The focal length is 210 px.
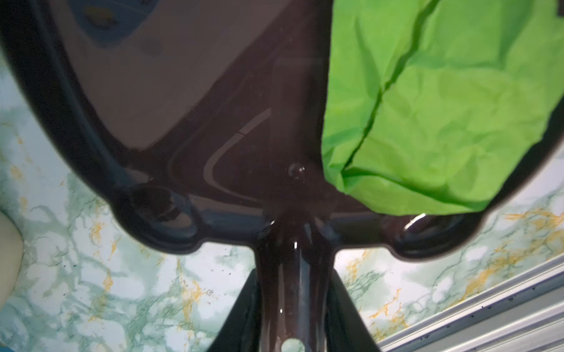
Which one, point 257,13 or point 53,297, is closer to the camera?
point 257,13

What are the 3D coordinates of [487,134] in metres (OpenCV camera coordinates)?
(0.059, -0.011, 0.057)

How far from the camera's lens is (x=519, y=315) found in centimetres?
19.7

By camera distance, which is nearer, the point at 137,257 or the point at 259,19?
the point at 259,19

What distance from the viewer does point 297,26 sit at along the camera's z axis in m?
0.059

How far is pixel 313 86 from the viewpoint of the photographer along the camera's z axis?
0.065 metres

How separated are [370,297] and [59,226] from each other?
332 millimetres

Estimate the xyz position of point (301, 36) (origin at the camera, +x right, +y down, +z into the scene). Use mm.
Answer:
(6, -39, 60)

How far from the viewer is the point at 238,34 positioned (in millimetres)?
62

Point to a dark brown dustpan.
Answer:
(207, 115)

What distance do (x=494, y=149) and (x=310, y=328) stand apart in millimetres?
73

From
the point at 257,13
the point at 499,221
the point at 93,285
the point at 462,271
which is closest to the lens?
the point at 257,13

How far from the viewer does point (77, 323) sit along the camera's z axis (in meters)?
0.304

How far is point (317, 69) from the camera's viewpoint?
63 mm

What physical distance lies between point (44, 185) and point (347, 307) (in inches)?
11.91

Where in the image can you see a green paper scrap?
(434, 98)

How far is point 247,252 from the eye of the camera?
0.704 feet

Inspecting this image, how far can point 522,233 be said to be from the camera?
0.533 ft

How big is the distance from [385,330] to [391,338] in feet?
0.039
